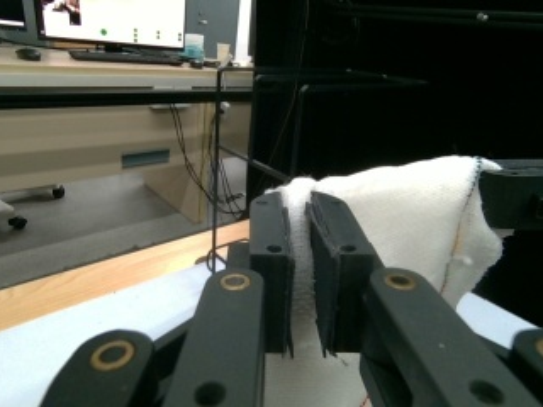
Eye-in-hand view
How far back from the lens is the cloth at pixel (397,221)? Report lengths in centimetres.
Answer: Approximately 12.6 centimetres.
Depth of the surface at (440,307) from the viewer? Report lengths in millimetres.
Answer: Its depth is about 62 millimetres.
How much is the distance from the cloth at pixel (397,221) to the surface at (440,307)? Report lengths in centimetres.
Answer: Close to 6.6 centimetres.
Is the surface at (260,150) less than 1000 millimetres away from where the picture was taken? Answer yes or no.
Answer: no
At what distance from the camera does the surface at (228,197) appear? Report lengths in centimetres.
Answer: Maybe 200.1 centimetres.
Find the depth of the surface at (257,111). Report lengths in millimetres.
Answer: Roughly 1450 millimetres from the viewpoint.
